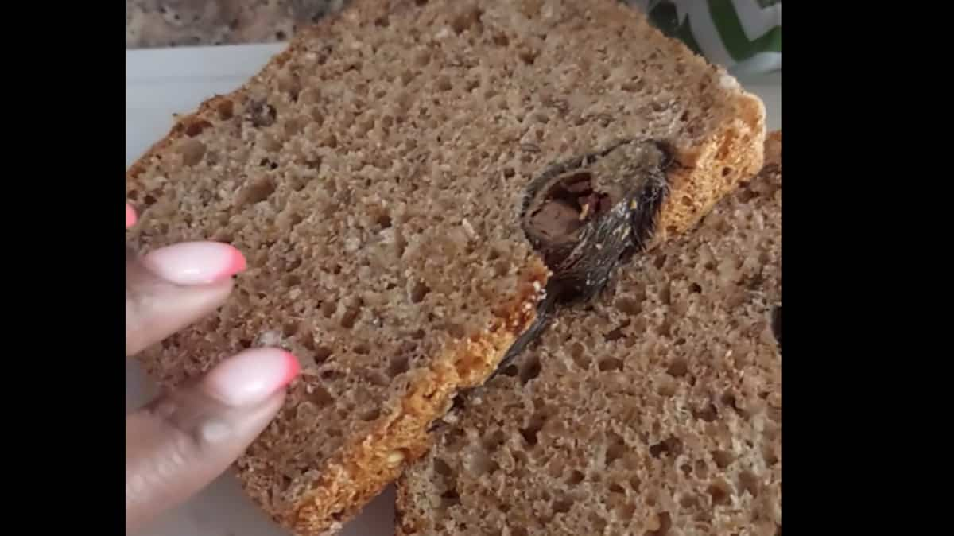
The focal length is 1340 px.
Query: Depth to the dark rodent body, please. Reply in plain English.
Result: 189 millimetres.
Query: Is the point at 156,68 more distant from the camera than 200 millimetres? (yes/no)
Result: Yes.
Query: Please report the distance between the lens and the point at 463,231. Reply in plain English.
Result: Somewhere near 198 millimetres.
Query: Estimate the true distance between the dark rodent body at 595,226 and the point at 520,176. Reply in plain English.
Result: Approximately 16 millimetres.
